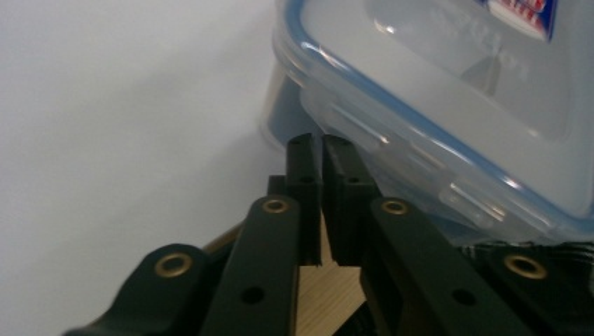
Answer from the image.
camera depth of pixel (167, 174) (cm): 13
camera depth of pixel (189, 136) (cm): 14
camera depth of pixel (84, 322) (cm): 10
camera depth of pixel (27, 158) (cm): 12
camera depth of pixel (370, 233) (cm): 8
